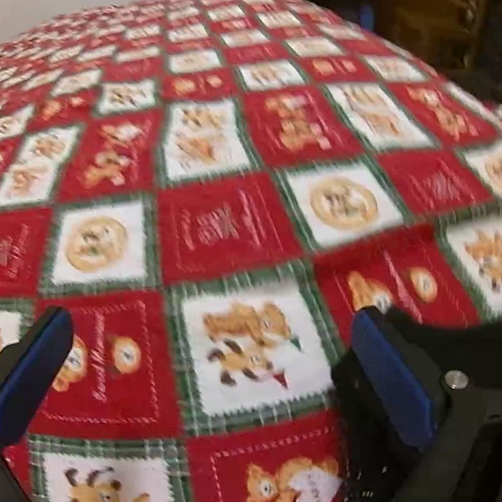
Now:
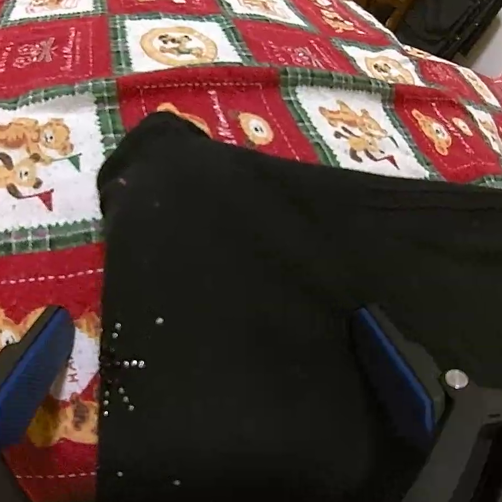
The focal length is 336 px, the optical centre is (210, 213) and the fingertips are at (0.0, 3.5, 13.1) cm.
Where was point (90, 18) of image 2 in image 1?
[253, 177]
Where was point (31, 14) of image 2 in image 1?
[189, 171]
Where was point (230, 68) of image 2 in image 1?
[397, 231]
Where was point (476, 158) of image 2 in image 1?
out of view
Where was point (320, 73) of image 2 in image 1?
[461, 210]
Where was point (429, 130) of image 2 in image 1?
out of view
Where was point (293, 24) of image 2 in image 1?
[421, 144]
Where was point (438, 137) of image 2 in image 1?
out of view
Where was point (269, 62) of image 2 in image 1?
[421, 209]
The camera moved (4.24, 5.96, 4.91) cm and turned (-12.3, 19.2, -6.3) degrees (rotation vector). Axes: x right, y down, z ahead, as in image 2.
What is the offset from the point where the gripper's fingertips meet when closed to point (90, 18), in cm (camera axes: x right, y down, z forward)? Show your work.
Match in image 1: (253, 177)
Lens distortion: too large to triangulate
Depth by eye ≈ 21.5 cm
Right of the camera ≈ -9.2 cm
Down from the camera ≈ -14.9 cm
Offset = (right, down, depth) − fingertips = (-9.2, -14.9, 21.5) − (0.0, 3.5, 13.1) = (-9.2, -18.4, 8.4) cm
Between the fingers? no
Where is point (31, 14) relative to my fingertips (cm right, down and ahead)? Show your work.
Match in image 1: (189, 171)
Lens distortion: too large to triangulate
Depth by eye ≈ 21.1 cm
Right of the camera ≈ -14.7 cm
Down from the camera ≈ -16.3 cm
Offset = (right, down, depth) − fingertips = (-14.7, -16.3, 21.1) − (0.0, 3.5, 13.1) = (-14.7, -19.8, 8.0) cm
Between the fingers? no
